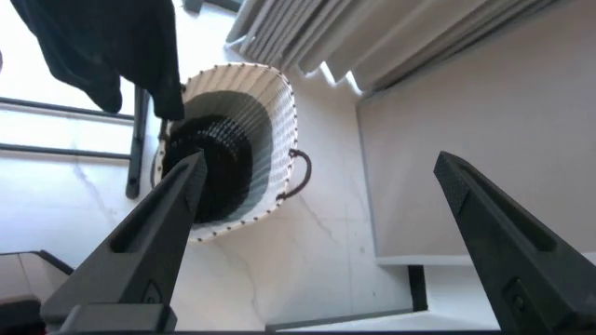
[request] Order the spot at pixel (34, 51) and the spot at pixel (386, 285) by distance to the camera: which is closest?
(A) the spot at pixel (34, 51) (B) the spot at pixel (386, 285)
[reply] A
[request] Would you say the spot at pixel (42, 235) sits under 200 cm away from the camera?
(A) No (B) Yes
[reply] B
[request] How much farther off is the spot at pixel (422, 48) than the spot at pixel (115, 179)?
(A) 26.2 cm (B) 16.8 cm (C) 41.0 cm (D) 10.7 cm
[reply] A
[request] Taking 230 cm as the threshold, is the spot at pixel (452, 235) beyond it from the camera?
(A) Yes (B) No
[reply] B
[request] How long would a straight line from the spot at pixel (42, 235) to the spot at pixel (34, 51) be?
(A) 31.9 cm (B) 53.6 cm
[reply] B
